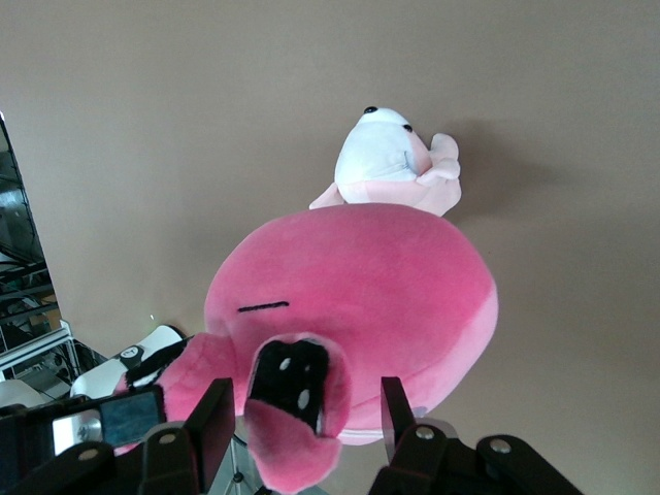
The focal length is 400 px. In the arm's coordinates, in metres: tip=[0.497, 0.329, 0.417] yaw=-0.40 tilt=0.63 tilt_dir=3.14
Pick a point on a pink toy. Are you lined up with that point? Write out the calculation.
Pink toy: pixel (333, 299)
Where the gripper would land if lowered vertically: (306, 394)
Error right in the picture ≈ -0.012 m (measured parallel to the ground, though from here the point appears right of the landing spot)
Error up in the picture ≈ 0.022 m
Picture right, in the arm's axes = (cos(yaw), sin(yaw)) = (cos(-0.40), sin(-0.40)) = (0.921, -0.389)
Picture up, in the arm's axes = (-sin(yaw), cos(yaw)) = (0.389, 0.921)
Move = error right · picture right + error up · picture up = -0.012 · (0.921, -0.389) + 0.022 · (0.389, 0.921) = (-0.002, 0.025) m
Goal = tip + move = (0.497, 0.329) + (-0.002, 0.025) = (0.495, 0.354) m
Distance to move = √((-0.002)² + 0.025²) = 0.025 m
Lined up (within 0.02 m)? 0.025 ≥ 0.02, so no
